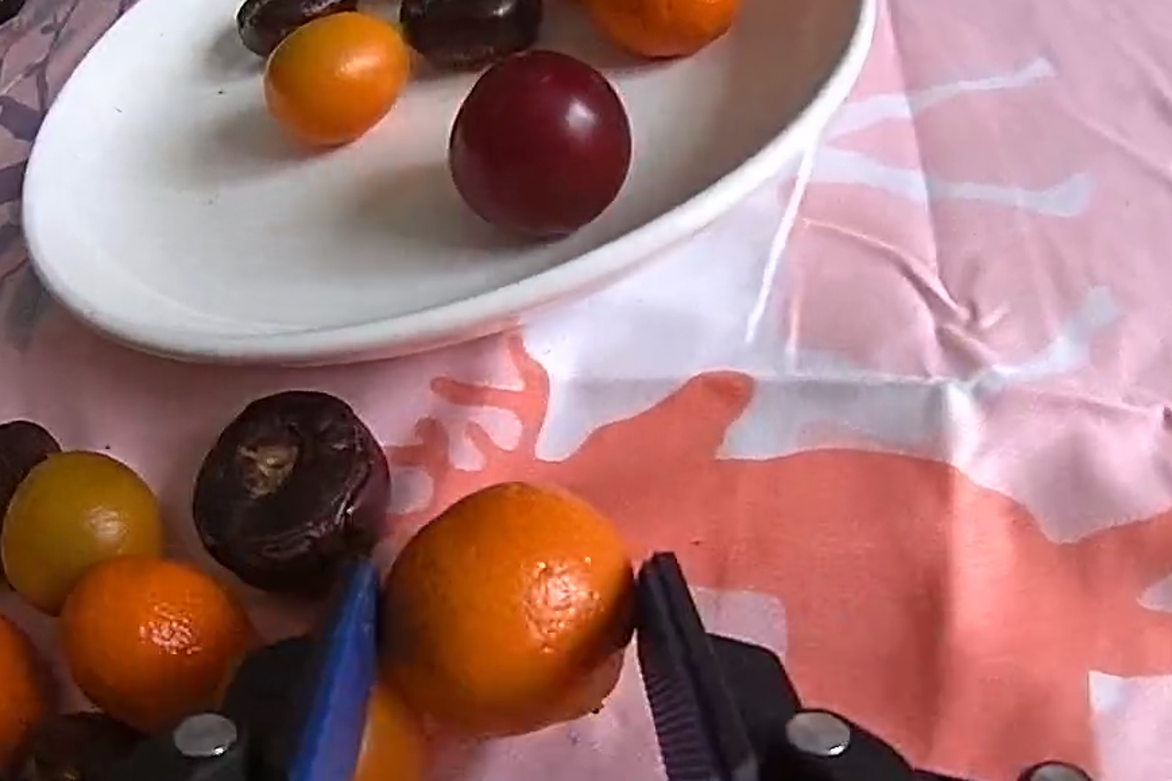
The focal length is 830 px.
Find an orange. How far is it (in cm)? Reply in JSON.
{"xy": [510, 609], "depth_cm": 10.7}
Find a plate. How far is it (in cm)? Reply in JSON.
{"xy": [147, 246], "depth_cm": 21.5}
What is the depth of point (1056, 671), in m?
0.109
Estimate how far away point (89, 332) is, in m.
0.217
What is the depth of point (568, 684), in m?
0.109
